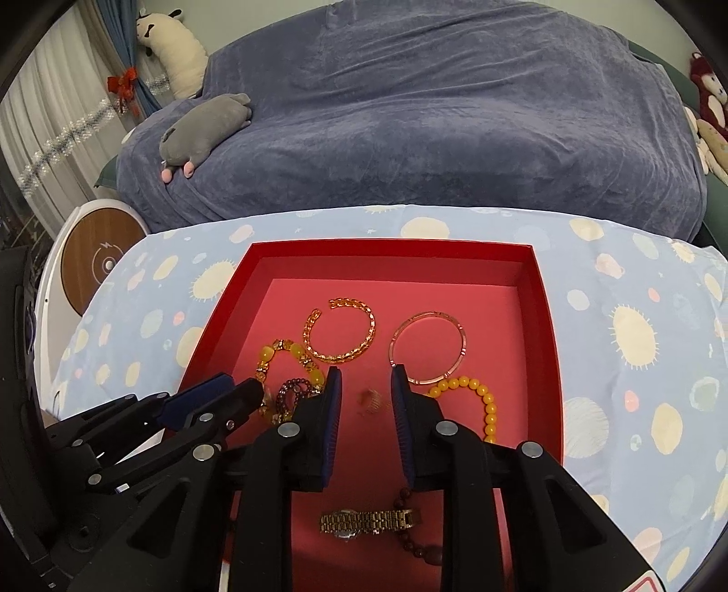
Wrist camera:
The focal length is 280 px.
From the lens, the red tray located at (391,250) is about 21.8 cm away.
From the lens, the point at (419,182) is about 64.9 cm away.
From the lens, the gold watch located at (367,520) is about 13.1 cm away.
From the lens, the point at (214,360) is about 19.9 cm away.
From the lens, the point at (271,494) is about 5.2 cm away.
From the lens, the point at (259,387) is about 14.7 cm away.
